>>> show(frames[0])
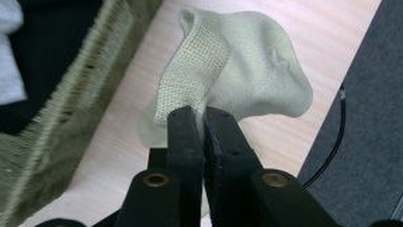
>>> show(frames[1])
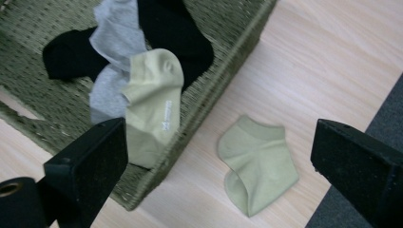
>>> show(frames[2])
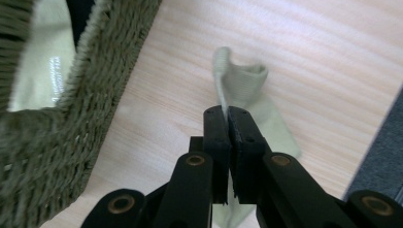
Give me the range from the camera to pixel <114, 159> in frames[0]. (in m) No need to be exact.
It's 0.29 meters away.
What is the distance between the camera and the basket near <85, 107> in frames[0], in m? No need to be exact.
Maybe 0.21 meters.
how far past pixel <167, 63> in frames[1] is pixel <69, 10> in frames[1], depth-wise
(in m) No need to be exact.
It's 0.05 meters farther away.
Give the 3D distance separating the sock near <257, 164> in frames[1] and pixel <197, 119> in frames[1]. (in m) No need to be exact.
Around 0.13 meters, point to point.
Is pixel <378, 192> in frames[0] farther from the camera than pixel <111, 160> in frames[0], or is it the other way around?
The farther one is pixel <378, 192> in frames[0].
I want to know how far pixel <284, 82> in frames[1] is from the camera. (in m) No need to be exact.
Somewhere near 0.29 meters.
